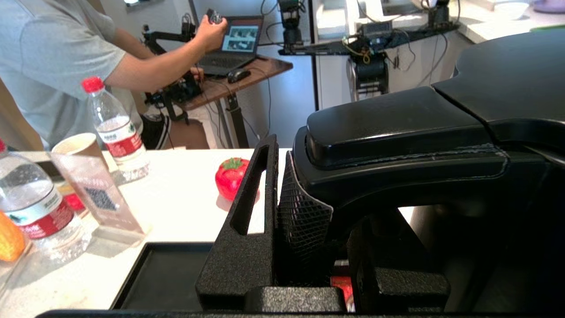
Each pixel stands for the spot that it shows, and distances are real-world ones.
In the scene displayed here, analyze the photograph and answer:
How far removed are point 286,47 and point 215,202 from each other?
3.205 feet

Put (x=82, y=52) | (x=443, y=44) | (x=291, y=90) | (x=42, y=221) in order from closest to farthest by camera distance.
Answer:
(x=42, y=221) → (x=82, y=52) → (x=443, y=44) → (x=291, y=90)

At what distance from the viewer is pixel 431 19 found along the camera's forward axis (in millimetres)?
1182

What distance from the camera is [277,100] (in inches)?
69.64

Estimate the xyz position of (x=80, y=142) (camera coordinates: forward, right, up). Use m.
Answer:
(0.575, -0.410, 0.043)

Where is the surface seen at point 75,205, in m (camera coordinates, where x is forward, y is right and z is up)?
(0.503, -0.367, -0.074)

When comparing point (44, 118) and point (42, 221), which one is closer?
point (42, 221)

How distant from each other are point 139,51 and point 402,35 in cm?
104.0

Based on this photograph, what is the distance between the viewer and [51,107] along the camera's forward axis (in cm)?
86.0

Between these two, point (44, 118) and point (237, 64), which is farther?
point (237, 64)

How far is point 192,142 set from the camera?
1381 mm

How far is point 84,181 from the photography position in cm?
41.8

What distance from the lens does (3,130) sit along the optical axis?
1817mm

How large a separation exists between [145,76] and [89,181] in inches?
19.04

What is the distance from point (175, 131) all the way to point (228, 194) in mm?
921

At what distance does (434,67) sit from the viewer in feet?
4.55

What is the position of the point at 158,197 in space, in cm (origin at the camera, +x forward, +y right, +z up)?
(53.9, -23.5, -6.4)

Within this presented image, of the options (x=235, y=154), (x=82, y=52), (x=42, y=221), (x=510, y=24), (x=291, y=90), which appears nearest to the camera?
(x=42, y=221)

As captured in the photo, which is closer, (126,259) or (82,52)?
(126,259)

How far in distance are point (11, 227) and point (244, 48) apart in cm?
111.3

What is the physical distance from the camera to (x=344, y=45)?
1.21 meters

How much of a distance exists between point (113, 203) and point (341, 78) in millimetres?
1445

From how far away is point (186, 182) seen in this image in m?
0.56
